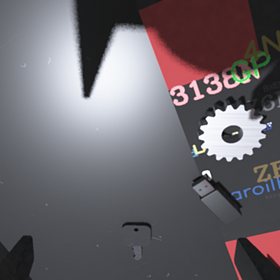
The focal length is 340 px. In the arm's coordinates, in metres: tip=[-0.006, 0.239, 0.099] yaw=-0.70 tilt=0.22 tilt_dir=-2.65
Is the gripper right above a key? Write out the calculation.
Key: at (136, 236)
Where the gripper would land: (139, 135)
Gap right in the image ≈ 0.002 m
Gap up in the image ≈ -0.097 m
Image right, in the arm's axes = (cos(yaw), sin(yaw)) = (cos(-0.70), sin(-0.70)) = (0.765, -0.644)
Image up, in the arm's axes = (-sin(yaw), cos(yaw)) = (0.644, 0.765)
Move = gap right * image right + gap up * image up = 0.002 * (0.765, -0.644) + (-0.097) * (0.644, 0.765) = (-0.061, -0.075) m
Goal = tip + move = (-0.006, 0.239) + (-0.061, -0.075) = (-0.067, 0.164) m
Distance to move = sqrt((-0.061)^2 + (-0.075)^2) = 0.097 m
Lined up (within 0.02 m)? 0.097 >= 0.02, so no
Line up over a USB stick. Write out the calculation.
USB stick: at (217, 201)
Where the gripper would land: (139, 135)
Gap right in the image ≈ 0.061 m
Gap up in the image ≈ -0.048 m
Image right, in the arm's axes = (cos(yaw), sin(yaw)) = (cos(-0.70), sin(-0.70)) = (0.765, -0.644)
Image up, in the arm's axes = (-sin(yaw), cos(yaw)) = (0.644, 0.765)
Move = gap right * image right + gap up * image up = 0.061 * (0.765, -0.644) + (-0.048) * (0.644, 0.765) = (0.016, -0.076) m
Goal = tip + move = (-0.006, 0.239) + (0.016, -0.076) = (0.010, 0.163) m
Distance to move = sqrt(0.016^2 + (-0.076)^2) = 0.078 m
Lined up already (within 0.02 m)? 0.078 >= 0.02, so no
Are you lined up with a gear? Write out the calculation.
Gear: at (226, 119)
Where the gripper would land: (139, 135)
Gap right in the image ≈ 0.056 m
Gap up in the image ≈ 0.021 m
Image right, in the arm's axes = (cos(yaw), sin(yaw)) = (cos(-0.70), sin(-0.70)) = (0.765, -0.644)
Image up, in the arm's axes = (-sin(yaw), cos(yaw)) = (0.644, 0.765)
Move = gap right * image right + gap up * image up = 0.056 * (0.765, -0.644) + 0.021 * (0.644, 0.765) = (0.056, -0.020) m
Goal = tip + move = (-0.006, 0.239) + (0.056, -0.020) = (0.050, 0.219) m
Distance to move = sqrt(0.056^2 + (-0.020)^2) = 0.059 m
Lined up (within 0.02 m)? 0.059 >= 0.02, so no
